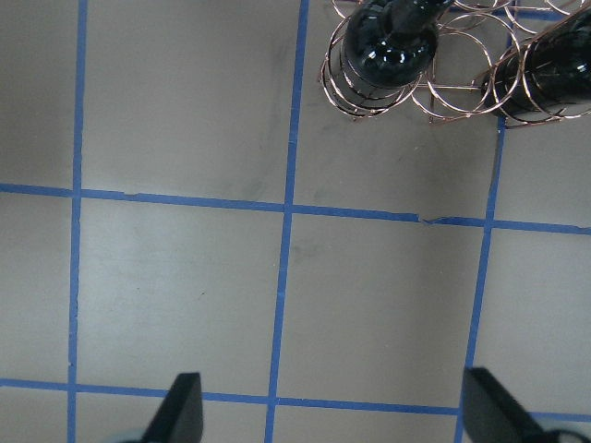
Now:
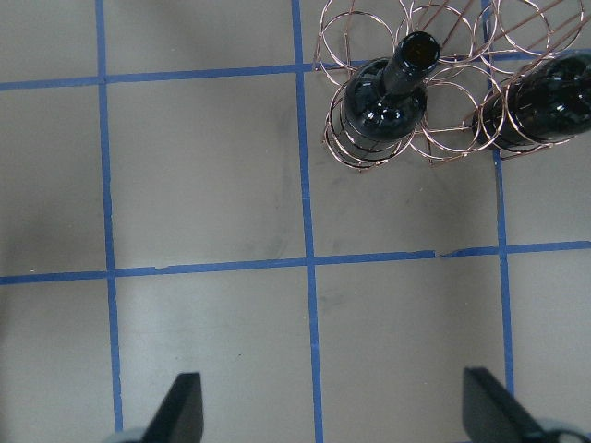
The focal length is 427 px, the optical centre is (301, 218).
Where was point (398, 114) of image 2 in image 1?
[402, 57]
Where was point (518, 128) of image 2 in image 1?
[531, 93]
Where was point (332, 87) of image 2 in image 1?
[337, 19]
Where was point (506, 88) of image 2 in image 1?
[526, 47]
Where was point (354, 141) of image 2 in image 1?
[351, 84]
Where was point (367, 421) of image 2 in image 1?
[323, 373]
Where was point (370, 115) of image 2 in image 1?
[372, 55]
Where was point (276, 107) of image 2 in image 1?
[273, 35]
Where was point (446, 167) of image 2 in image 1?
[446, 128]
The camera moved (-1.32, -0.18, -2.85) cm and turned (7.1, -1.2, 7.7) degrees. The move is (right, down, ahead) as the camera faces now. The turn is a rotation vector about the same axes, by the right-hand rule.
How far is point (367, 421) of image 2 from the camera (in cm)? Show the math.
Match in image 1: (323, 373)
Lens distortion: small
With the camera's turn undone = (323, 373) rotated by (-7.1, 1.2, -7.7) degrees = (359, 431)
Shift in y = 431 − 421 = 10 px
Pixels from centre = 431 − 218 = 213 px
Depth = (focal length × move down − pixels from centre × move ahead) ÷ shift = (427 × (-0.18) − 213 × (-2.85)) ÷ 10 = (-76.86 − (-607.05)) ÷ 10 = 530.19 ÷ 10 = 53.0 cm
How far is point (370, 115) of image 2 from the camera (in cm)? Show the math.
Match in image 1: (372, 55)
Lens distortion: small
With the camera's turn undone = (372, 55) rotated by (-7.1, 1.2, -7.7) degrees = (360, 104)
Shift in y = 104 − 115 = -11 px
Pixels from centre = 104 − 218 = -114 px
Depth = (focal length × move down − pixels from centre × move ahead) ÷ shift = (427 × (-0.18) − (-114) × (-2.85)) ÷ (-11) = (-76.86 − 324.9) ÷ (-11) = -401.76 ÷ (-11) = 36.5 cm
